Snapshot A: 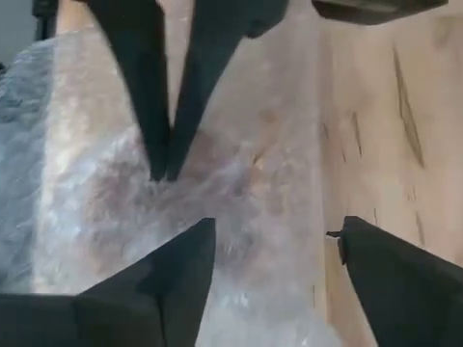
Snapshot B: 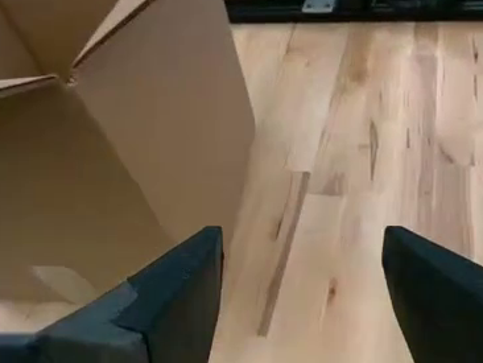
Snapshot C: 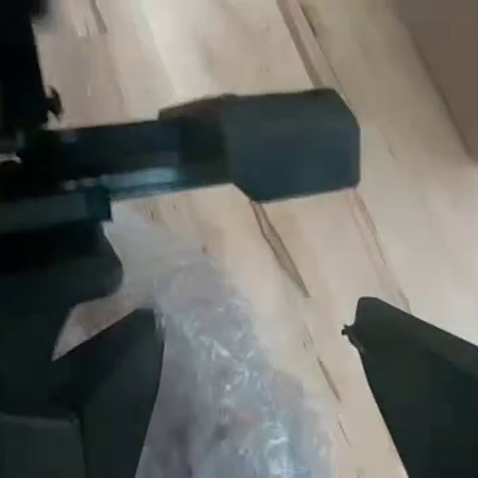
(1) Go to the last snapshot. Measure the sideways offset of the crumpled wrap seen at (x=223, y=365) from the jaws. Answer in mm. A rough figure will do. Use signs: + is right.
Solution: -8
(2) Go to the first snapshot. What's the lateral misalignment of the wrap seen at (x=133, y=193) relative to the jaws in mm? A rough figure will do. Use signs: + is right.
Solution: -104
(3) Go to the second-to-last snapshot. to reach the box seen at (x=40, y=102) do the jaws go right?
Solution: no
